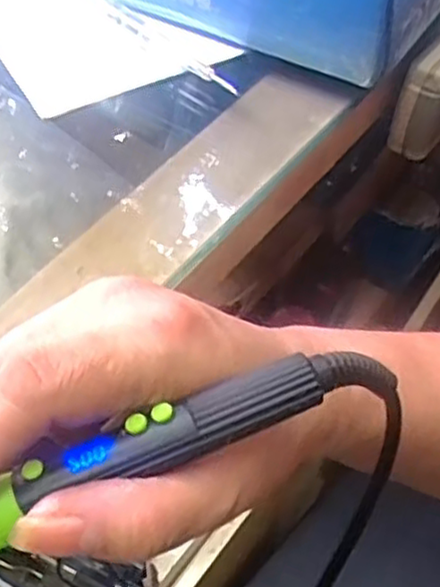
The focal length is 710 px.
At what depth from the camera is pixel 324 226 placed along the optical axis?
2.284 ft

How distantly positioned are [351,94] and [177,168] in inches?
4.32

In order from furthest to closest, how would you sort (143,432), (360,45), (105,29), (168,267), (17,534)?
(105,29)
(360,45)
(168,267)
(143,432)
(17,534)

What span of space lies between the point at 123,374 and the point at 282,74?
0.913 feet

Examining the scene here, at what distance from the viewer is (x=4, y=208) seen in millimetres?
496

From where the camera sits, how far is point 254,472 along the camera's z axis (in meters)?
0.22

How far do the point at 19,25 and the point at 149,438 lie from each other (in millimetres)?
416

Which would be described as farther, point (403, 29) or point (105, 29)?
point (105, 29)

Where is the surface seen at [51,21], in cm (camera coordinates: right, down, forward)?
(-11.8, -18.8, 50.5)

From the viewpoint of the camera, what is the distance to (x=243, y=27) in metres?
0.42

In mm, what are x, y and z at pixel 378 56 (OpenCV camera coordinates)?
(79, -118, 377)

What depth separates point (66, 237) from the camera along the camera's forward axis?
0.52 meters

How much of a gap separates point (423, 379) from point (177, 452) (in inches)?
5.17

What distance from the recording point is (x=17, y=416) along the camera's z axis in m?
0.18

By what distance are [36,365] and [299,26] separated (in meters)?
0.27

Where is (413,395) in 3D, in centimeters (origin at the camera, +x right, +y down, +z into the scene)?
(7.7, 4.1, 28.8)

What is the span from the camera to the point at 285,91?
0.41 meters

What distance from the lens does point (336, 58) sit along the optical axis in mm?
392

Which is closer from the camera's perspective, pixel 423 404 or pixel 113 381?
pixel 113 381

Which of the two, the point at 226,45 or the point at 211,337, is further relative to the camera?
the point at 226,45

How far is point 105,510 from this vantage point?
0.19m

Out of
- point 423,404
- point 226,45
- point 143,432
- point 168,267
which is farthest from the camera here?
point 226,45
